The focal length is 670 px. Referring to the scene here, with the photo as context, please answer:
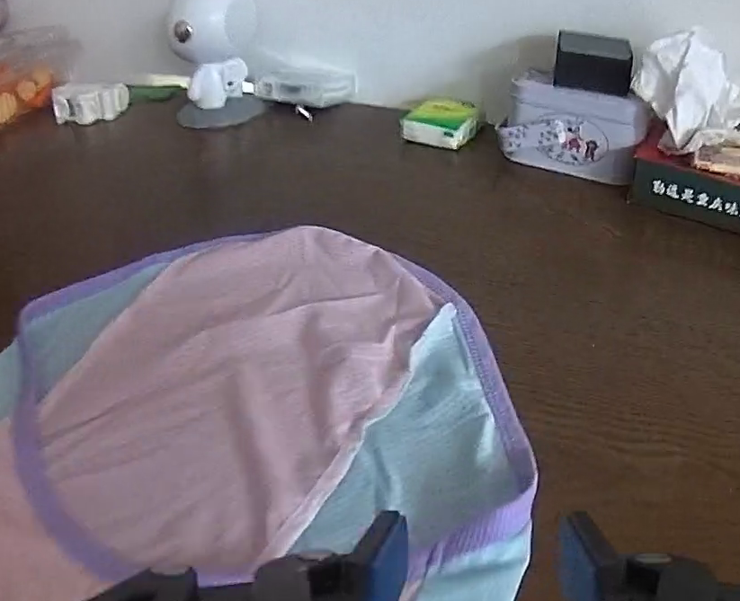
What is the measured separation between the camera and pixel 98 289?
1.223 feet

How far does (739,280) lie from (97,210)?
0.443 metres

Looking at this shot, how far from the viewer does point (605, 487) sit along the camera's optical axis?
245 mm

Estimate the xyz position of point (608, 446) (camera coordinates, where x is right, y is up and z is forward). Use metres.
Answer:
(0.098, -0.060, 0.262)

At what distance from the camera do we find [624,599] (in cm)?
8.5

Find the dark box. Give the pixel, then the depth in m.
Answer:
[708,195], 0.399 m

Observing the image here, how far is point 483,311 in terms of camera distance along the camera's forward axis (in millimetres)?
342

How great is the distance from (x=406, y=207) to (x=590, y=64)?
16.7cm

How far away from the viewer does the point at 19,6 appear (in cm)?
79.0

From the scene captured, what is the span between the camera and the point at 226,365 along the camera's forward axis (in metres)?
0.313

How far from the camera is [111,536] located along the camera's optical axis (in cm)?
23.4

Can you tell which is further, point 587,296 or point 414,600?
point 587,296

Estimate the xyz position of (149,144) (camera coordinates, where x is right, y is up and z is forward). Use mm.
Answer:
(-201, 142, 572)

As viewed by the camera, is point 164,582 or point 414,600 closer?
point 164,582

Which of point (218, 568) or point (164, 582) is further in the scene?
point (218, 568)

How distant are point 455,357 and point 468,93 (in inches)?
13.27

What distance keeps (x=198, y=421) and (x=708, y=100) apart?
0.369 meters

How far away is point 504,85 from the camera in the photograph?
1.798 ft
